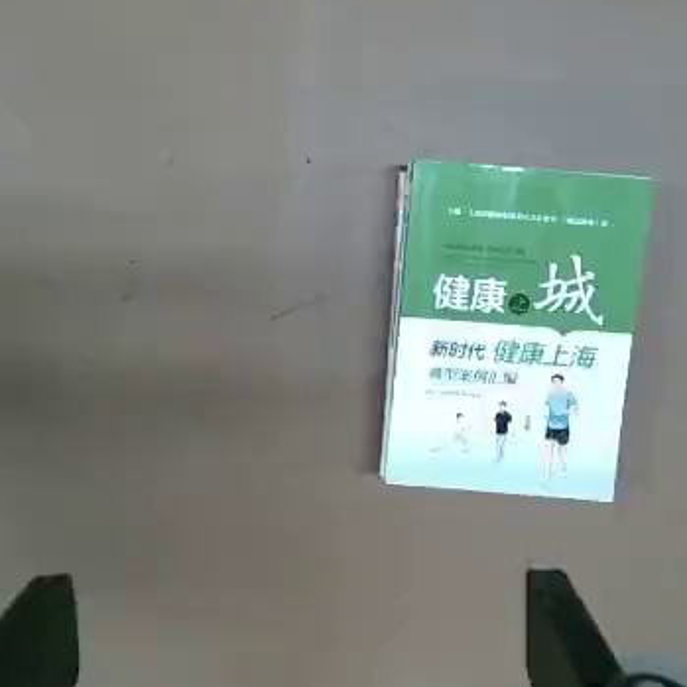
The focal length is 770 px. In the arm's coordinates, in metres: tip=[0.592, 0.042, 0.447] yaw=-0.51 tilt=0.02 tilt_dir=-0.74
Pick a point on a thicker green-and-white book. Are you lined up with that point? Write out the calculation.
Thicker green-and-white book: pixel (520, 329)
Where the gripper would land: (330, 311)
Offset right in the image ≈ 0.138 m
Offset up in the image ≈ -0.011 m
Image right, in the arm's axes = (cos(yaw), sin(yaw)) = (cos(-0.51), sin(-0.51)) = (0.873, -0.488)
Image up, in the arm's axes = (-sin(yaw), cos(yaw)) = (0.488, 0.873)
Move = offset right × image right + offset up × image up = 0.138 × (0.873, -0.488) + (-0.011) × (0.488, 0.873) = (0.115, -0.077) m
Target = tip + move = (0.592, 0.042) + (0.115, -0.077) = (0.707, -0.035) m
Distance to move = √(0.115² + (-0.077)²) = 0.138 m
Lined up (within 0.02 m)? 0.138 ≥ 0.02, so no
